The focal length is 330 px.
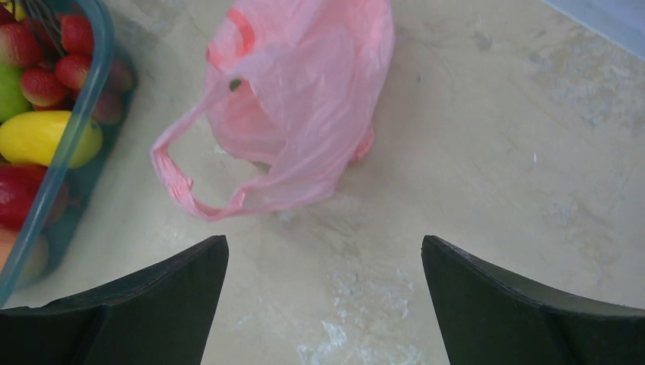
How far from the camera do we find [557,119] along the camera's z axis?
34.0cm

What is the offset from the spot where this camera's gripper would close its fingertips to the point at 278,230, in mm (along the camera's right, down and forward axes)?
(-54, 21, 216)

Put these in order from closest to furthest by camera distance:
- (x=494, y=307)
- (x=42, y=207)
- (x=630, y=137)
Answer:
(x=494, y=307)
(x=42, y=207)
(x=630, y=137)

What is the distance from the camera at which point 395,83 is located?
35.9 centimetres

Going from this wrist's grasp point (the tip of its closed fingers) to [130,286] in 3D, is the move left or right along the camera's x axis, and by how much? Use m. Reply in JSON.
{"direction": "left", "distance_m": 0.049}

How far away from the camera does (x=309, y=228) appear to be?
36.1cm

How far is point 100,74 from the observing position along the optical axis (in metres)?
0.305

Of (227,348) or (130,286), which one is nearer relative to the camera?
(130,286)

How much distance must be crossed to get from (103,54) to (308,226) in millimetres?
258

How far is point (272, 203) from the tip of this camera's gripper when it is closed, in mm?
134

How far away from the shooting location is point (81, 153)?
0.348 meters

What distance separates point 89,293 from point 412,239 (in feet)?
1.005

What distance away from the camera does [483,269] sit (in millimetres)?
99

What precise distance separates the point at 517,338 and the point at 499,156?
1.017 ft

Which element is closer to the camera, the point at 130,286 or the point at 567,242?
the point at 130,286

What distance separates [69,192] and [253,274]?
0.776ft

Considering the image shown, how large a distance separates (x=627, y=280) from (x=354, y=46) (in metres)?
0.351

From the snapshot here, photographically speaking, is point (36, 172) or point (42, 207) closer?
point (42, 207)

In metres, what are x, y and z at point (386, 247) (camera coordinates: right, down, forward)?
(0.062, 0.064, 0.351)

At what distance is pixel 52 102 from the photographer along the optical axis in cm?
34.0

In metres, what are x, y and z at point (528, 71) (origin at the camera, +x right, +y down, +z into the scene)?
(0.211, -0.122, 0.346)

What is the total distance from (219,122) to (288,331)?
231 mm

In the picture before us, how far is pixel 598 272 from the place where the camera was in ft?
1.078

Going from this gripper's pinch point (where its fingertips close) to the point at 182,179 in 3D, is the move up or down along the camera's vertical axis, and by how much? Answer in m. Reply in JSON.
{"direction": "up", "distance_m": 0.032}

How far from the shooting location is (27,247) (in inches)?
11.91

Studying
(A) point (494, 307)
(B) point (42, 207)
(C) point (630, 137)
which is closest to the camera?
(A) point (494, 307)

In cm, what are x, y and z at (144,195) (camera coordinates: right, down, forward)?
(-21.4, 1.0, 38.2)
